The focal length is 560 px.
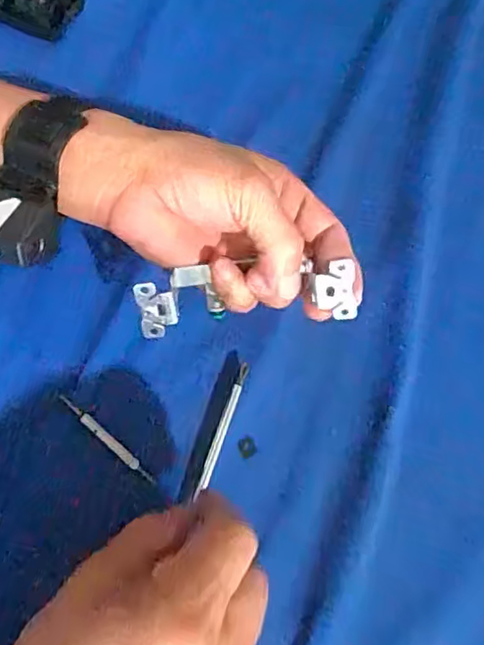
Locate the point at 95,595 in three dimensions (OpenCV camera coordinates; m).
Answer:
(-0.059, 0.098, 0.241)

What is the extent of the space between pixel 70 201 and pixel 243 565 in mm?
180

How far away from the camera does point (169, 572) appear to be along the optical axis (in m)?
0.237

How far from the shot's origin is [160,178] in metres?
0.267

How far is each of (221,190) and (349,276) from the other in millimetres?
73

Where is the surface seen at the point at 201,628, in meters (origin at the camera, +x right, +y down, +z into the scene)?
(-0.018, 0.098, 0.226)

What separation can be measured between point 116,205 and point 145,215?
1.7 centimetres

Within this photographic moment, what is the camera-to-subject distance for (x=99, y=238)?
13.88 inches

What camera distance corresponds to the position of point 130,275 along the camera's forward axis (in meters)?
0.356

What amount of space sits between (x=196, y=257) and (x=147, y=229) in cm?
3.2

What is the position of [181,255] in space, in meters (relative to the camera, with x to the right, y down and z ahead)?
(-0.033, -0.039, 0.301)

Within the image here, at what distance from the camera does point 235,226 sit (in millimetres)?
278

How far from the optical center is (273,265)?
284 mm

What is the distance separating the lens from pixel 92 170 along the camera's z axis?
275mm

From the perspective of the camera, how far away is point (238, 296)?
0.302 m

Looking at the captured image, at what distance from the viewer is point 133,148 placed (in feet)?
0.894
